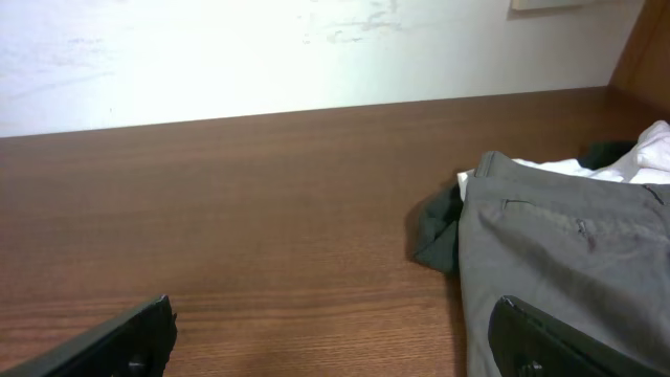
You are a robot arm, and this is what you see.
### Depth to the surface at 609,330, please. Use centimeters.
21.7 centimeters.

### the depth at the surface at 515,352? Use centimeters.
8.3 centimeters.

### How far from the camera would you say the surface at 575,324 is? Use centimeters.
22.8 centimeters.

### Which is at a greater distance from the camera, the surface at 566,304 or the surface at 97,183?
The surface at 97,183.

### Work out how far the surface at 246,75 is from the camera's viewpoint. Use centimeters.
57.9 centimeters.

